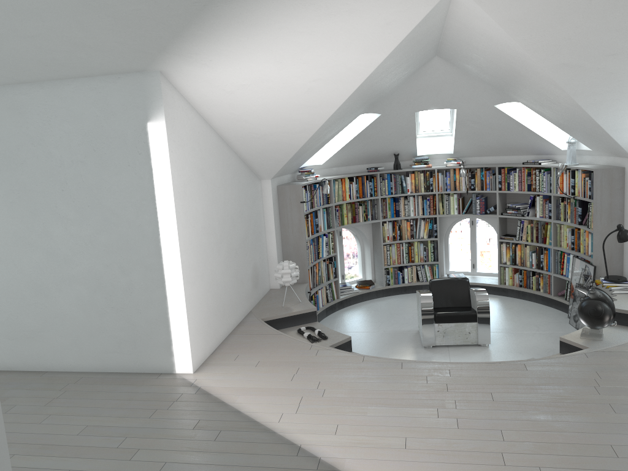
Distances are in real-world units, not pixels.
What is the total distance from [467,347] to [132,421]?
4.16 meters

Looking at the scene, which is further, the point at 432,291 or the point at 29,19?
the point at 432,291

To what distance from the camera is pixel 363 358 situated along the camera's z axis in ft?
16.0

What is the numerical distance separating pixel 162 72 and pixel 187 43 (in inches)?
20.1

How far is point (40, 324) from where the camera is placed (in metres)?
5.03

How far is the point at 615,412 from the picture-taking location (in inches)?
146

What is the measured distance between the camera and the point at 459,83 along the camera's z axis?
23.2ft

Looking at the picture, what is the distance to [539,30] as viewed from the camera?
12.6 feet

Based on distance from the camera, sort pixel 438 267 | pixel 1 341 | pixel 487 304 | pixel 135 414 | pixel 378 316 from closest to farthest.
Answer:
pixel 135 414, pixel 1 341, pixel 487 304, pixel 378 316, pixel 438 267

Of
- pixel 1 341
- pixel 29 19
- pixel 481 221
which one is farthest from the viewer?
pixel 481 221

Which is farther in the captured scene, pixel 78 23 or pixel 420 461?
pixel 78 23

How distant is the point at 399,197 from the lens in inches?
348

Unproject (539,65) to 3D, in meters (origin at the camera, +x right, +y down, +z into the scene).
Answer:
(1.78, -1.21, 4.30)

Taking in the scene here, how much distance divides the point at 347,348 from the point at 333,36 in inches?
131

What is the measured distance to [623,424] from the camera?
11.6ft

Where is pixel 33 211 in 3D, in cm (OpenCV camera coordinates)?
(-250, -7, 484)

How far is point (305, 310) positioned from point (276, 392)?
6.74ft

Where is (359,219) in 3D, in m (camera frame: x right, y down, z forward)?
(0.72, 0.01, 8.66)

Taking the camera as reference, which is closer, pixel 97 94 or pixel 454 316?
pixel 97 94

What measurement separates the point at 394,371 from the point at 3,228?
3.70m

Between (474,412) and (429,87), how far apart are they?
15.2 ft

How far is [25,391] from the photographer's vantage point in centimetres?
469

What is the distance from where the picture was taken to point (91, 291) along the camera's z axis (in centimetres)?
486
